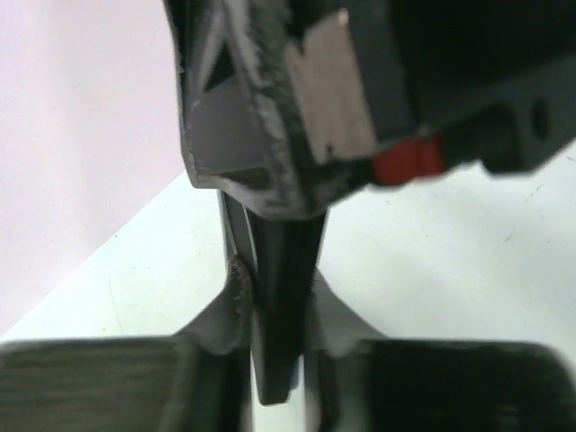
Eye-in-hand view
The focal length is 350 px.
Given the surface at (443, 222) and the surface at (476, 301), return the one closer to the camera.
the surface at (476, 301)
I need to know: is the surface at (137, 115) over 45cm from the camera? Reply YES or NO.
YES
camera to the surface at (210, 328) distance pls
approx. 8.0cm
